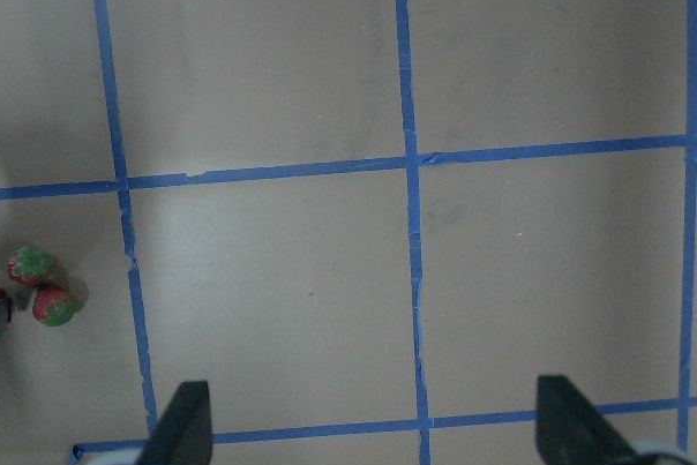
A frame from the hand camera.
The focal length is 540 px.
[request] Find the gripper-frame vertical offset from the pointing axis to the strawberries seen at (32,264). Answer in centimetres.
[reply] 2.6cm down
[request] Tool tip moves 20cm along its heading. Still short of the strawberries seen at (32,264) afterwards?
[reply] yep
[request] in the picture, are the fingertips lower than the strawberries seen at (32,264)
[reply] yep
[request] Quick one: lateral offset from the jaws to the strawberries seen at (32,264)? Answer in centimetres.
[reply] 25.8cm left
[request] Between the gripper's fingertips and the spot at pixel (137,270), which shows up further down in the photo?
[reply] the gripper's fingertips
